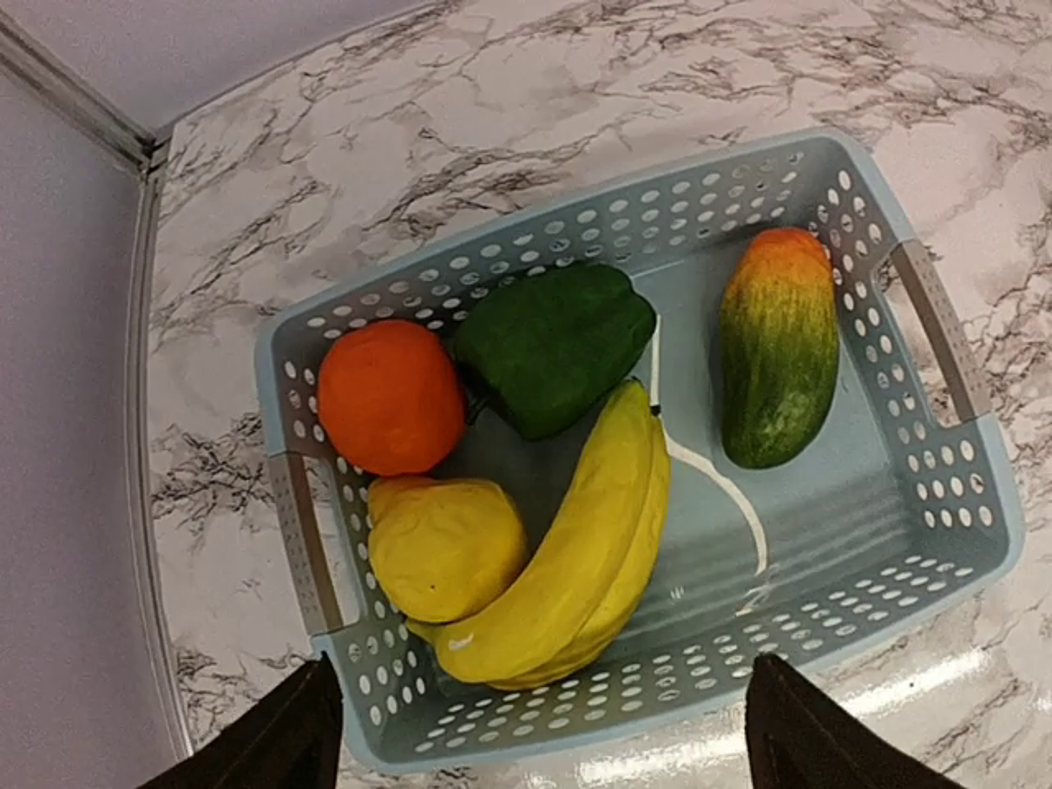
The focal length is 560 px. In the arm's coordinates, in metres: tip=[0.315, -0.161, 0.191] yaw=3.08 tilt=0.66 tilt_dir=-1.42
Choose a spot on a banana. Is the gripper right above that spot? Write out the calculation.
Banana: pixel (523, 628)
Going straight down, the gripper lands at: (591, 604)
Error right in the image ≈ -0.027 m
Error up in the image ≈ -0.010 m
Image right, in the arm's axes = (cos(yaw), sin(yaw)) = (cos(3.08), sin(3.08)) = (-0.998, 0.062)
Image up, in the arm's axes = (-sin(yaw), cos(yaw)) = (-0.062, -0.998)
Move = error right × image right + error up × image up = -0.027 × (-0.998, 0.062) + (-0.010) × (-0.062, -0.998) = (0.028, 0.008) m
Target = tip + move = (0.315, -0.161) + (0.028, 0.008) = (0.343, -0.153) m
Length of the move = √(0.028² + 0.008²) = 0.029 m
Lined up (within 0.02 m)? 0.029 ≥ 0.02, so no
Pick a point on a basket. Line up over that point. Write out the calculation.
Basket: pixel (809, 559)
Going straight down, the gripper lands at: (591, 604)
Error right in the image ≈ 0.107 m
Error up in the image ≈ 0.008 m
Image right, in the arm's axes = (cos(yaw), sin(yaw)) = (cos(3.08), sin(3.08)) = (-0.998, 0.062)
Image up, in the arm's axes = (-sin(yaw), cos(yaw)) = (-0.062, -0.998)
Move = error right × image right + error up × image up = 0.107 × (-0.998, 0.062) + 0.008 × (-0.062, -0.998) = (-0.107, -0.001) m
Target = tip + move = (0.315, -0.161) + (-0.107, -0.001) = (0.208, -0.162) m
Length of the move = √((-0.107)² + (-0.001)²) = 0.107 m
Lined up before the move (within 0.02 m)? 0.107 ≥ 0.02, so no
